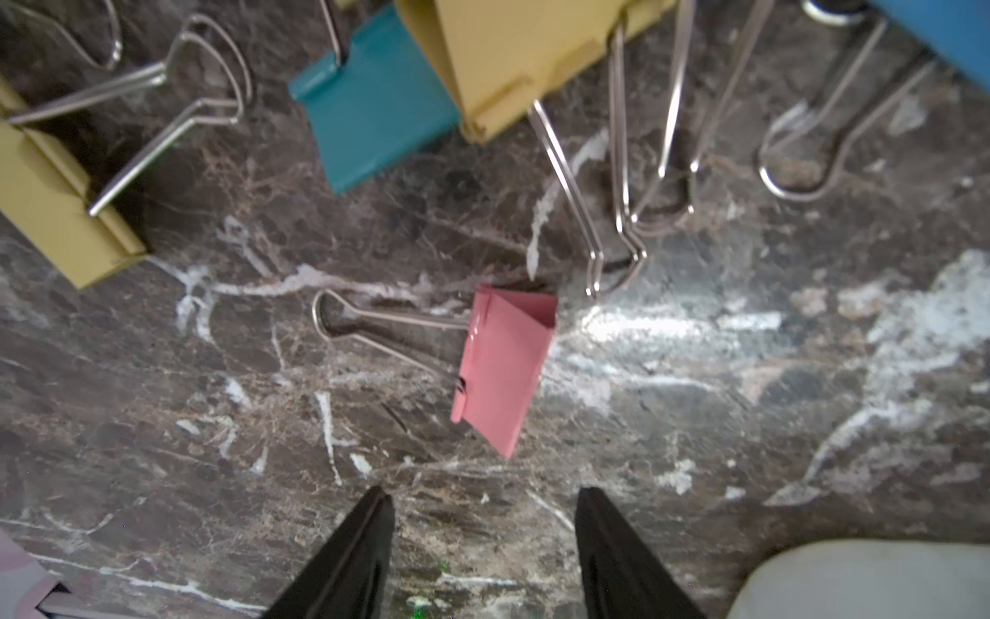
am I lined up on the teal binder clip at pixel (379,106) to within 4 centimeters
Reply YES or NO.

NO

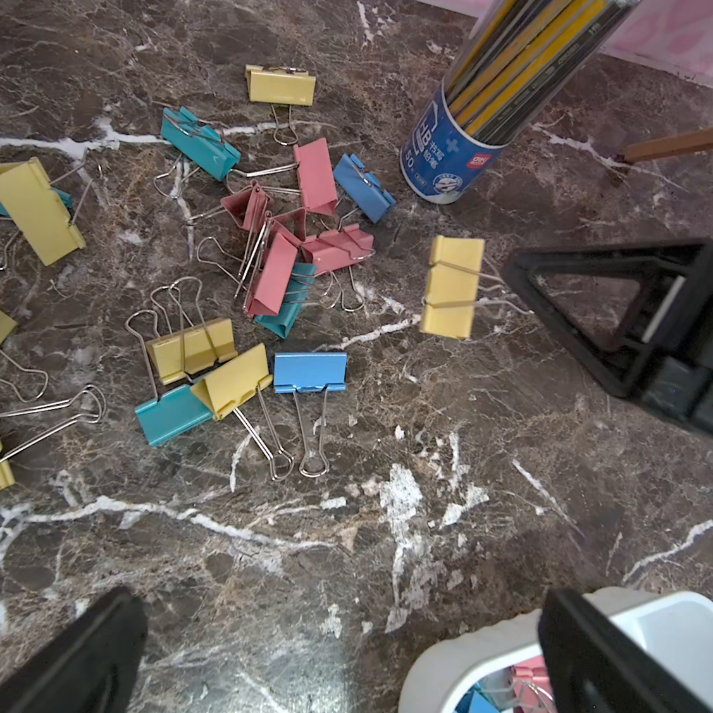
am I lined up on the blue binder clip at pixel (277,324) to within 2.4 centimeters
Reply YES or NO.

NO

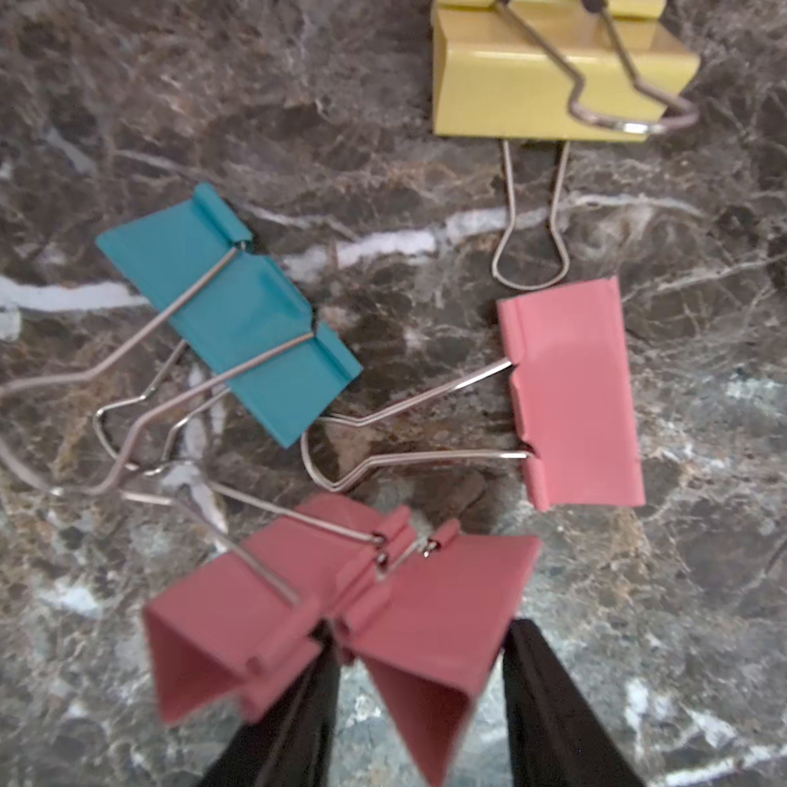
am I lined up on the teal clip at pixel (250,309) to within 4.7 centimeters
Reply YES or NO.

NO

